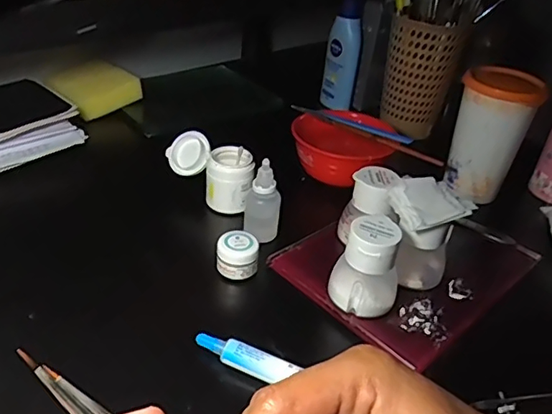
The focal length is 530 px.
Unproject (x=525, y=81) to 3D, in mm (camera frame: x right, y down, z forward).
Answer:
(239, -120, 511)

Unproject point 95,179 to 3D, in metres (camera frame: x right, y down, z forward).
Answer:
(-0.189, -0.029, 0.557)

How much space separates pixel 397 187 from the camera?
0.41m

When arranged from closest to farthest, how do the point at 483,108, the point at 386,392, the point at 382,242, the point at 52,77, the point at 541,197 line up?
the point at 386,392
the point at 382,242
the point at 483,108
the point at 541,197
the point at 52,77

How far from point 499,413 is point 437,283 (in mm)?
117

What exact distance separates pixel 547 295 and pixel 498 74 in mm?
214

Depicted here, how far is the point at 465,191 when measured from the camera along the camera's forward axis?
1.817 feet

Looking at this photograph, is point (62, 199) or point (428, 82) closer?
point (62, 199)

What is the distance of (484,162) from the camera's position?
0.53 metres

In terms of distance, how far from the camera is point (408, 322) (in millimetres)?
388

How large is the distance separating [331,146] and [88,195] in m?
0.26

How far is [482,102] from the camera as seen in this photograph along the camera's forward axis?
49.8cm

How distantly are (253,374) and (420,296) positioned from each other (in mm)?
150

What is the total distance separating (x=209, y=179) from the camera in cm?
49.1

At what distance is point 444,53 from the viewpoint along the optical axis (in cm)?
59.8

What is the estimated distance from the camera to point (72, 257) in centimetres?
53.1

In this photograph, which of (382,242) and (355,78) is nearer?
(382,242)

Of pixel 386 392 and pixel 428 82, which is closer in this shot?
pixel 386 392

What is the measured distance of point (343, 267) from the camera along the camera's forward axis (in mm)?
394

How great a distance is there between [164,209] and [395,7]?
0.35m

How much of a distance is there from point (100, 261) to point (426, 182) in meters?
0.33

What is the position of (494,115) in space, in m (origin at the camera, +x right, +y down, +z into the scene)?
(0.204, -0.086, 0.497)

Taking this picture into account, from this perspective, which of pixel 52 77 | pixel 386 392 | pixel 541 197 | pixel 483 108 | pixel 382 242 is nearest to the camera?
pixel 386 392
